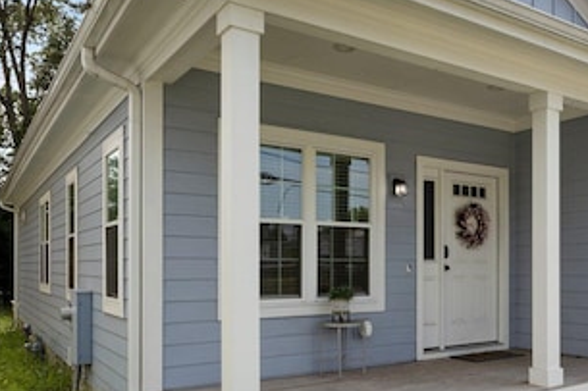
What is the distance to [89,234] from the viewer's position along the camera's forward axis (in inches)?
251

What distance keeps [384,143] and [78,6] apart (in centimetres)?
1787

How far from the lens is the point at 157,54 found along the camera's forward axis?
4247 millimetres

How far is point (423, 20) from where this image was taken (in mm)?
3726

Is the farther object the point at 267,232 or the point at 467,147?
the point at 467,147

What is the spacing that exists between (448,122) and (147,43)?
9.51 ft

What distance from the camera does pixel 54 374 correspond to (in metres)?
7.30

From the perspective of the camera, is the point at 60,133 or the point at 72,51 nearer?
the point at 72,51

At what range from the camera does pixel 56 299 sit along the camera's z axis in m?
8.49

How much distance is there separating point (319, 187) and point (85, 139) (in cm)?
282

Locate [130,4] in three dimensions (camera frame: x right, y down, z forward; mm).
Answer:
(-916, -1116, 3867)

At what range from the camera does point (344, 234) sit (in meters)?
5.21

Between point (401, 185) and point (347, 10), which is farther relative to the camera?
point (401, 185)

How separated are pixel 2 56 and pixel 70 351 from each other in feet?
56.4

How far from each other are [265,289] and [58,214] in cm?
475

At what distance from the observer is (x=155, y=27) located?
412 cm

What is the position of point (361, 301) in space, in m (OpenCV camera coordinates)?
(0.61, 0.95, 5.17)

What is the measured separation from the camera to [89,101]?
6113 mm

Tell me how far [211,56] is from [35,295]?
26.4 ft

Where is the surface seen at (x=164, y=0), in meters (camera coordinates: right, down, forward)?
(-0.71, -1.13, 3.78)

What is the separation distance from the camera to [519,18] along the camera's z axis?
386 cm

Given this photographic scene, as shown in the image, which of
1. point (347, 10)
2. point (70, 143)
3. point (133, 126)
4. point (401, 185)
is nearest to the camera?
point (347, 10)

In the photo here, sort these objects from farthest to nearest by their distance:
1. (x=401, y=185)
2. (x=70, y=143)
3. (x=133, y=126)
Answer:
(x=70, y=143)
(x=401, y=185)
(x=133, y=126)
